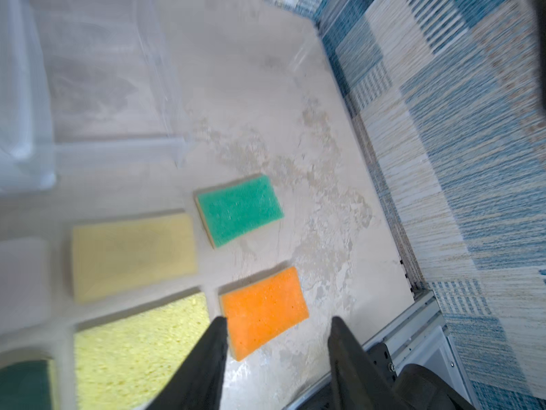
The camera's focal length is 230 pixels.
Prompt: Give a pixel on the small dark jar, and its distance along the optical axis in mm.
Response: Not in the image

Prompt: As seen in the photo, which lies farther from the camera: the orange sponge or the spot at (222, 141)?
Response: The spot at (222, 141)

